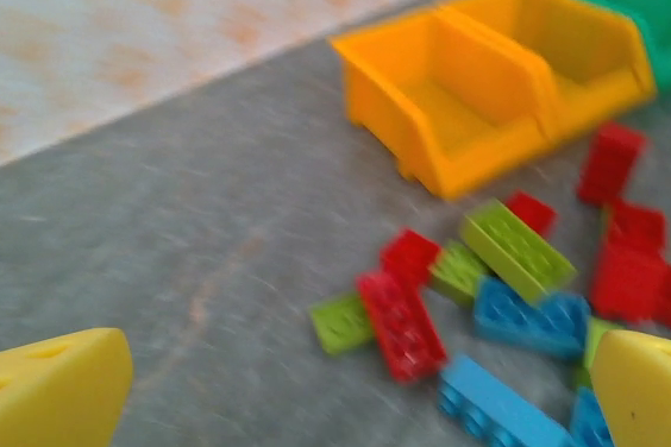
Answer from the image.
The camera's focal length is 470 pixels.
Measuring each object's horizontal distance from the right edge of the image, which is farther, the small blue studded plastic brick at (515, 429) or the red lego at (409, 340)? the red lego
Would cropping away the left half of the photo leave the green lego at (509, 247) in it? yes
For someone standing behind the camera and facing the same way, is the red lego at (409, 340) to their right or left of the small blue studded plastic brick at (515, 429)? left
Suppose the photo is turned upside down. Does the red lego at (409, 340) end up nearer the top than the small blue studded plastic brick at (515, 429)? no
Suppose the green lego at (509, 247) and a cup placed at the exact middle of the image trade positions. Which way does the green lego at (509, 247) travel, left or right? left
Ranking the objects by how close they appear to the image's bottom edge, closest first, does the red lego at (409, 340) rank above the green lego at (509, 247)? yes
